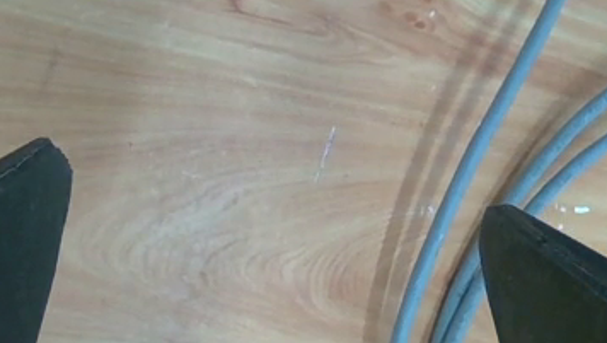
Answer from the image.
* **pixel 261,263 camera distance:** 27.1 cm.
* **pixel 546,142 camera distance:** 31.8 cm.
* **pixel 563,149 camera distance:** 31.8 cm.
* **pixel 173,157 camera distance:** 25.0 cm.
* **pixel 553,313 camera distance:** 11.5 cm.
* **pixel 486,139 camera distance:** 29.5 cm.
